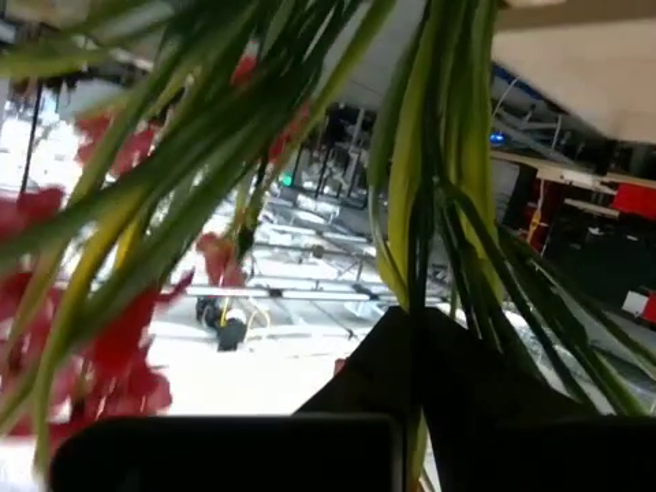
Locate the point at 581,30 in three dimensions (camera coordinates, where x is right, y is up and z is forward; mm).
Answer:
(106, 90, 177)

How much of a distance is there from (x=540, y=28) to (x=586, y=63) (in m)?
0.042

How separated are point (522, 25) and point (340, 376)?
0.196m

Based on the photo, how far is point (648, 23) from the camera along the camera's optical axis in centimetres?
15.4

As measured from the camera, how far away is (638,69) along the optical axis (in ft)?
0.654

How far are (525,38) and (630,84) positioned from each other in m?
0.070

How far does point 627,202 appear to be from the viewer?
1.986 meters

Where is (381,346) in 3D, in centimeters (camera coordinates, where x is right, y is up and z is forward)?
(1.0, -1.8, 8.1)

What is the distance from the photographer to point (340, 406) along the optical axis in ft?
0.197

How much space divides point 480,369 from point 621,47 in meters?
0.185

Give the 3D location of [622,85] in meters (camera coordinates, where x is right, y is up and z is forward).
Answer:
(0.161, 0.088, 0.228)

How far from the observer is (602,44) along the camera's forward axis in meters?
0.184

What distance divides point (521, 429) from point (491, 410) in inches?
0.41

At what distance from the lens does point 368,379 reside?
6.8 centimetres

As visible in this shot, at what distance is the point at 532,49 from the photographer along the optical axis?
21.5 cm

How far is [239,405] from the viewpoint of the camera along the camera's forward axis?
3.604 m

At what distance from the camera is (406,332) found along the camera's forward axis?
0.289 feet
